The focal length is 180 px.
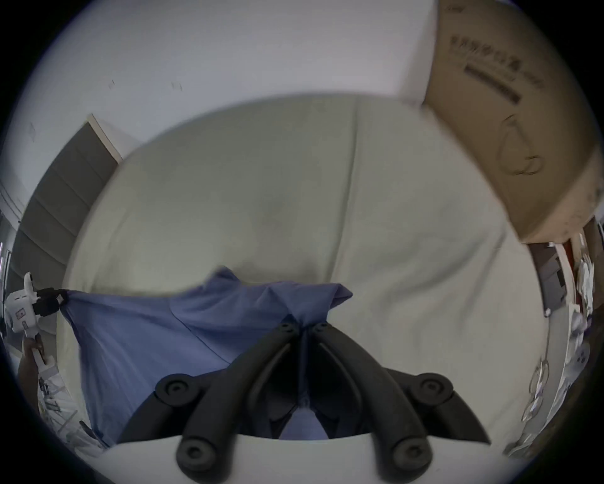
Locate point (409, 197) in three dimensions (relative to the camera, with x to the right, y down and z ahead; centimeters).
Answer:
(15.0, -6.2, 21.6)

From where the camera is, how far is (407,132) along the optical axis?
298mm

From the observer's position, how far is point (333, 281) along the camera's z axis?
0.579 ft

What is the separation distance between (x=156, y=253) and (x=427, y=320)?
0.373 meters

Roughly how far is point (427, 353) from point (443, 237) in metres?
0.142

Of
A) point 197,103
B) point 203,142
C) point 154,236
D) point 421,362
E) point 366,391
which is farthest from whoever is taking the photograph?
point 197,103

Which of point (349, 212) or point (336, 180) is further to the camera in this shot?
point (336, 180)

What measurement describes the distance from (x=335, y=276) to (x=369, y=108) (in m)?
0.447

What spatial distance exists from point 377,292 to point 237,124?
0.487 m

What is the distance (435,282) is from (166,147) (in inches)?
29.00

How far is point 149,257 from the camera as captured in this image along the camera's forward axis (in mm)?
219

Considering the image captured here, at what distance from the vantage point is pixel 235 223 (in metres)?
0.225

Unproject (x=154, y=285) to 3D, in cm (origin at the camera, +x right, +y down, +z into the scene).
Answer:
(-21.2, 6.2, 19.4)

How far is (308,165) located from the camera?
0.856ft

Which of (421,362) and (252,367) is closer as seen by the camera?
(252,367)

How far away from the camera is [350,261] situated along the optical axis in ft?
0.606

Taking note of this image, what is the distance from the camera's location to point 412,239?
188mm

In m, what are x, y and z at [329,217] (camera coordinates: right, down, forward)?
(0.033, -0.030, 0.213)

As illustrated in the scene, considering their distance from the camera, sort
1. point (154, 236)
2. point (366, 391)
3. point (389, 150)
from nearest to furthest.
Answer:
point (366, 391), point (154, 236), point (389, 150)

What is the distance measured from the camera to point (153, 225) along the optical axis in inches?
9.87

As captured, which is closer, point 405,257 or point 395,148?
point 405,257

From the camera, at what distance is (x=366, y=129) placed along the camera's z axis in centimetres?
30.7

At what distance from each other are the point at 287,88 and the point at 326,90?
0.438 feet
